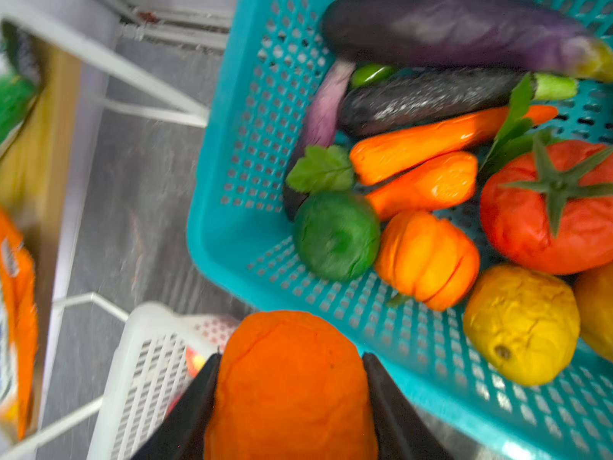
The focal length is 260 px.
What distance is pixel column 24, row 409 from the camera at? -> 155 mm.
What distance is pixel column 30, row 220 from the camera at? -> 166 mm.
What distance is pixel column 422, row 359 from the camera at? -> 157 mm.
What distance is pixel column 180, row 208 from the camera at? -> 334 mm.
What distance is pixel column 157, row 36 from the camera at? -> 350 mm.
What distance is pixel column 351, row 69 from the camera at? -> 227 mm.
